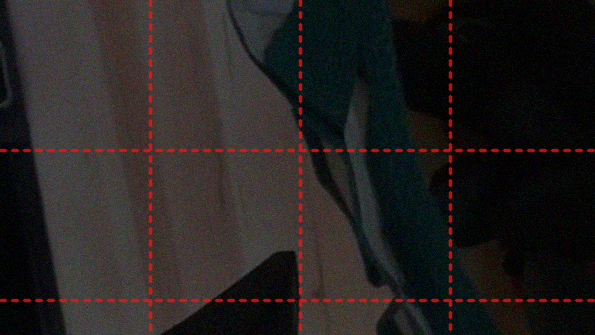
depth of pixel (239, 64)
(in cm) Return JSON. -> {"value_cm": 31.1}
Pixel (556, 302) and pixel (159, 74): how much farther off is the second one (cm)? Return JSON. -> {"value_cm": 24.8}
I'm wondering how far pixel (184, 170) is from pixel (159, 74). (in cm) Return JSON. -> {"value_cm": 5.5}
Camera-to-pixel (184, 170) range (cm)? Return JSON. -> {"value_cm": 33.2}
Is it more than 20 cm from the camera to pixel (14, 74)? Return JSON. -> {"value": true}
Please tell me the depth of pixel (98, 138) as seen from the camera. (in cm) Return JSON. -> {"value_cm": 35.9}
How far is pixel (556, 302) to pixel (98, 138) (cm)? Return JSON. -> {"value_cm": 31.6}
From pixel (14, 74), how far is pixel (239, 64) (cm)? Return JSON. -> {"value_cm": 15.7}
